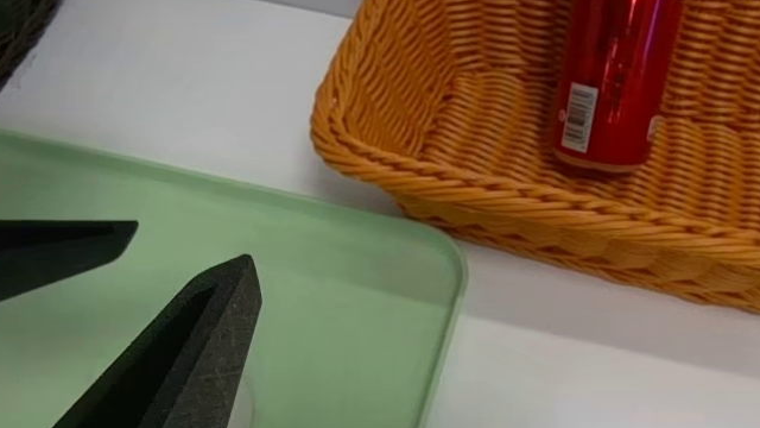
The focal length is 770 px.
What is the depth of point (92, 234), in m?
0.23
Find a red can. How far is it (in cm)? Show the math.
Pixel: (596, 74)
Edges: (572, 12), (675, 30)
Size in pixels = sqrt((675 - 572)^2 + (30 - 12)^2) = 105 px
Physical size ≈ 5.4 cm
Distance = focal length * physical size / size in pixels = 770 * 5.4 / 105 = 39.6 cm
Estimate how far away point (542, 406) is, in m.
0.38
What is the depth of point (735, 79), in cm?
46.1
